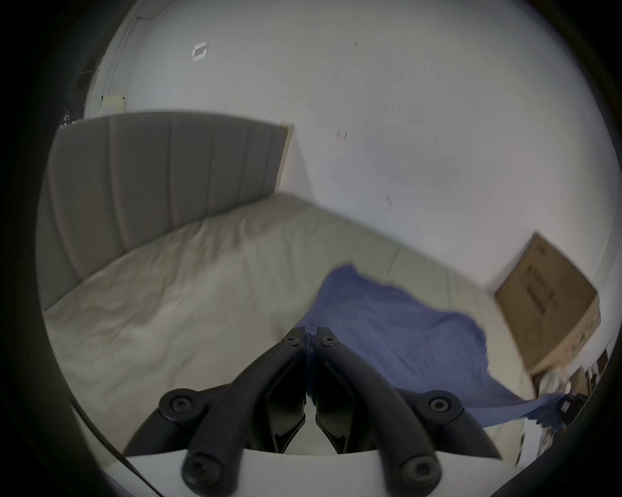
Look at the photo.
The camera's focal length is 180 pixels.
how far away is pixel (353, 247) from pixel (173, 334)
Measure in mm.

Approximately 624 millimetres.

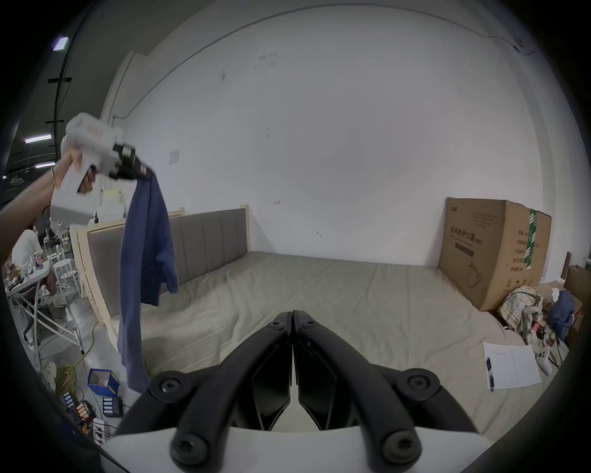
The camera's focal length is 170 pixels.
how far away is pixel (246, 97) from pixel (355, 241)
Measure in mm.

Approximately 1573 millimetres.

